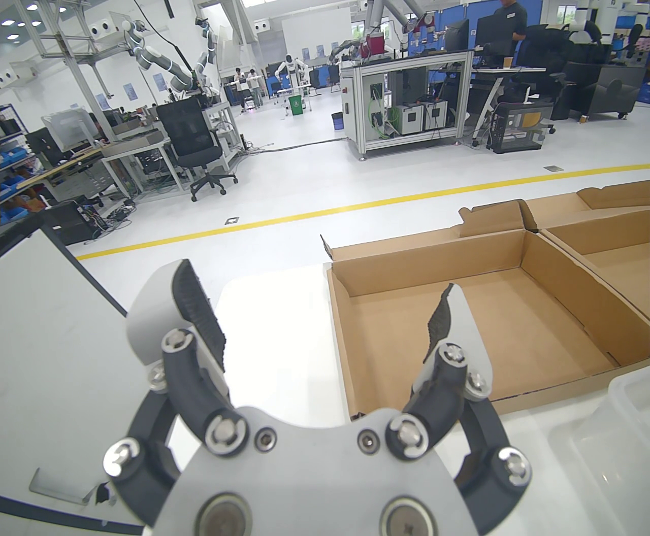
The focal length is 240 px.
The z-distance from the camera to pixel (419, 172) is 239.9 cm.
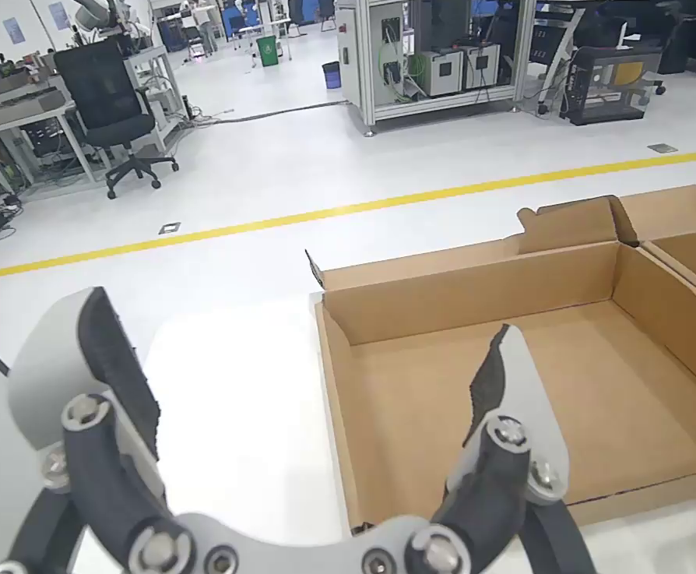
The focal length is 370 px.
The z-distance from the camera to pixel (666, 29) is 288.7 cm.
